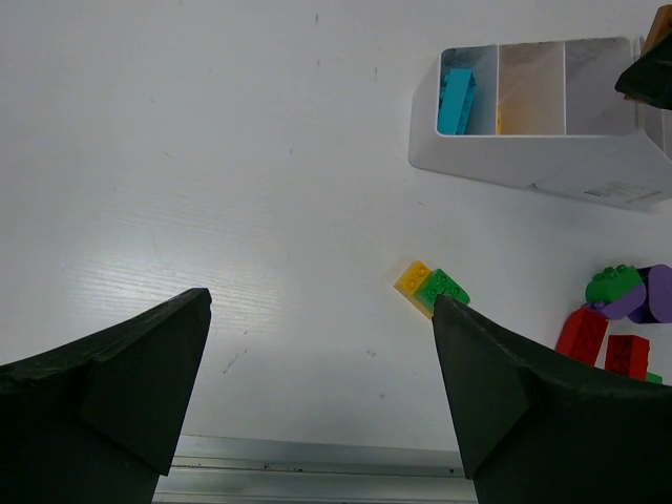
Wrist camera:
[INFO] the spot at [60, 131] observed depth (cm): 37.1
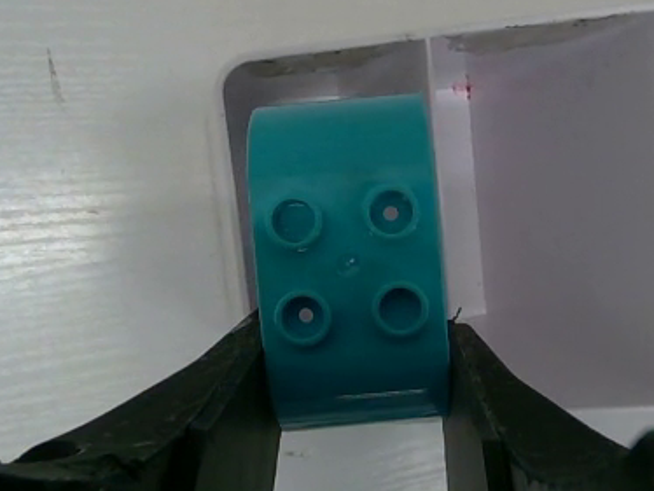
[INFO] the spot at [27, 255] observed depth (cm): 22.8
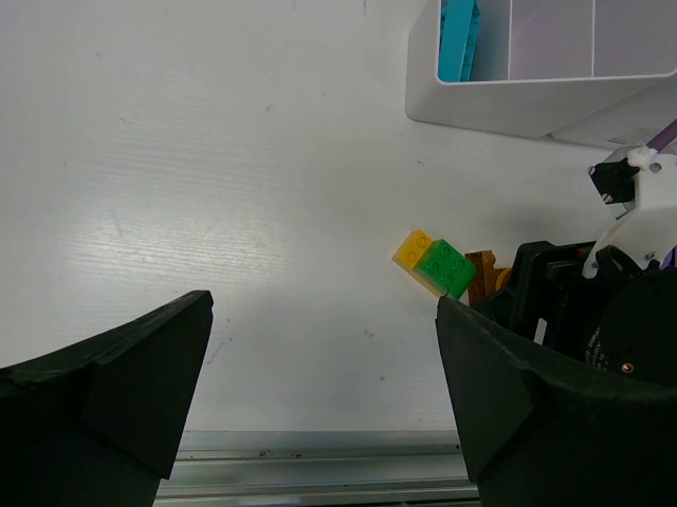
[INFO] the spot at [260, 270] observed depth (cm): 34.6
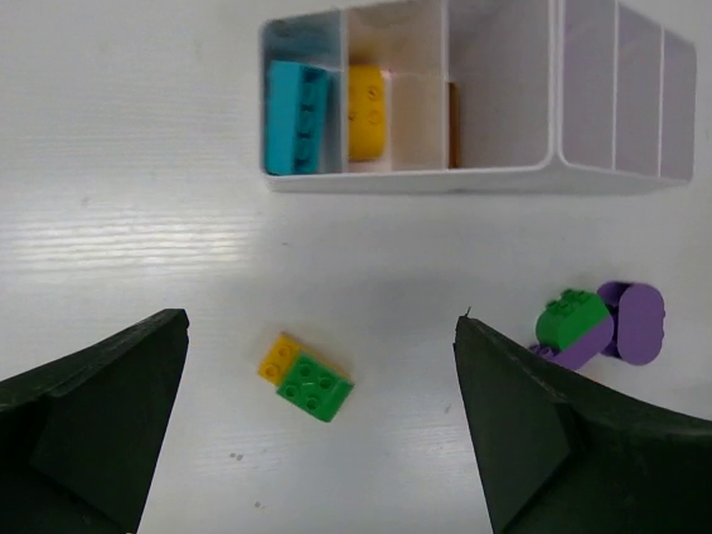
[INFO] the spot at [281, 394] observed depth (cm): 32.7
